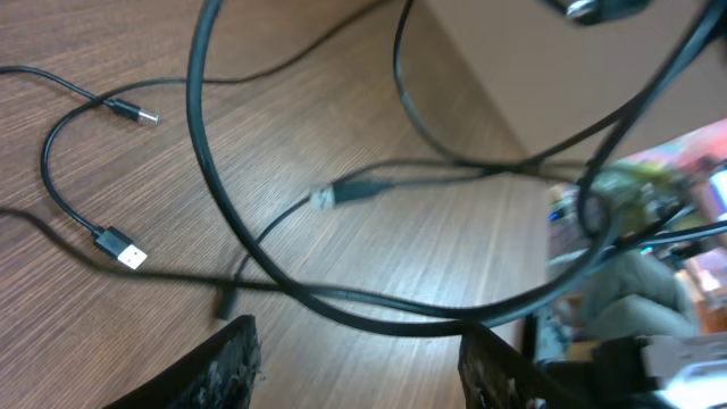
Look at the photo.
horizontal and vertical fingertip correction for the small plug at 125,108 - Left 0.176 meters, up 0.018 meters
forward distance from the gripper tips along the gripper's pointing direction to the small plug at 125,108 - 0.202 meters
